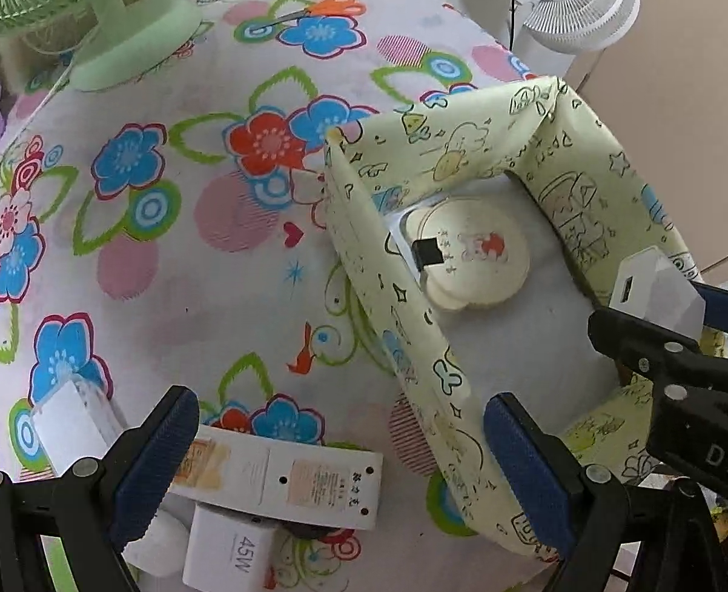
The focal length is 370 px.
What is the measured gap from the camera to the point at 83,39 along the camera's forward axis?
0.901 ft

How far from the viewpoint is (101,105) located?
0.268 m

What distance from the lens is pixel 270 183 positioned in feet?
0.817

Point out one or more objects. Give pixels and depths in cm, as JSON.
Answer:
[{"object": "power strip", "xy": [299, 488], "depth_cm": 17.3}, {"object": "table", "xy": [190, 252], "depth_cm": 23.1}]

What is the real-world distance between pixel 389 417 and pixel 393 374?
26 millimetres

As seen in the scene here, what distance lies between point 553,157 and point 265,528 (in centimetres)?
27.1

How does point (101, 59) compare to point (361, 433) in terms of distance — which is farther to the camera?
point (101, 59)

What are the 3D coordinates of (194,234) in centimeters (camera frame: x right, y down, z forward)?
(-11.6, -4.2, 23.4)

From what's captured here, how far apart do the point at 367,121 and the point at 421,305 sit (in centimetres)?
8.4

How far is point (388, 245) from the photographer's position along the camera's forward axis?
132 millimetres

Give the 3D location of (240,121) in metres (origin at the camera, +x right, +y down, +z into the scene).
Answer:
(-0.098, -0.141, 0.265)

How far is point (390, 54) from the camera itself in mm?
299

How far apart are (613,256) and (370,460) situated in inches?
7.27

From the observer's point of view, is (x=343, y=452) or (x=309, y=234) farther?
(x=309, y=234)

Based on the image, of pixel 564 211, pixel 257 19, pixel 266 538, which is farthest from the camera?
pixel 257 19

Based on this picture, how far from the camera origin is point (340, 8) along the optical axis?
321 mm

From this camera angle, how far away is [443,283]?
0.213m

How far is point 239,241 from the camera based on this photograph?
23.5 centimetres
